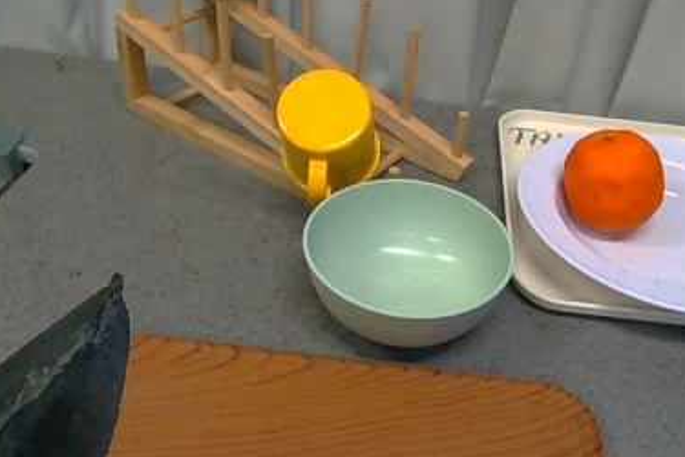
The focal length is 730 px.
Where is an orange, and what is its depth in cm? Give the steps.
Location: (612, 170)
Opposite edges: (613, 130), (613, 231)
Size in the image = 231 - 130 = 101 px
True size: about 7.7 cm
Depth = focal length * true size / size in the image = 730 * 7.7 / 101 = 55.7 cm
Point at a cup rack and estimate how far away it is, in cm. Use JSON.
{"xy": [220, 13], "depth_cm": 62.4}
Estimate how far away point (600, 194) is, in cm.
54.5
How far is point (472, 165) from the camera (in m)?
0.663
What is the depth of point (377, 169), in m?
0.618
